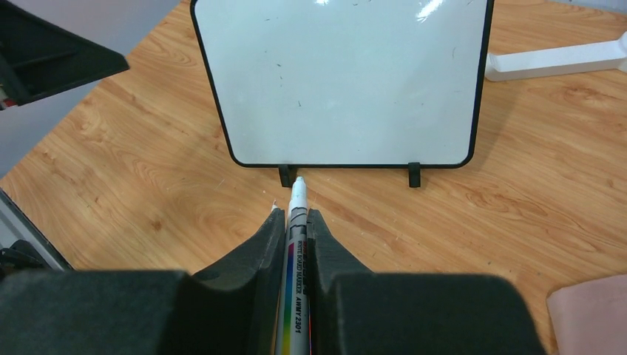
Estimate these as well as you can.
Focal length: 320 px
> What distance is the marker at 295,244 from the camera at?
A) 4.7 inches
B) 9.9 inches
A
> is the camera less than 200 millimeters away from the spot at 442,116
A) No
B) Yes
A
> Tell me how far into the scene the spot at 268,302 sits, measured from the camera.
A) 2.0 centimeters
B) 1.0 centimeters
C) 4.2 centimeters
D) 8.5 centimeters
D
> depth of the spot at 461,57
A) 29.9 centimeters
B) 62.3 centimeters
A
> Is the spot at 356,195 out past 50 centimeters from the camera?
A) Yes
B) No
B
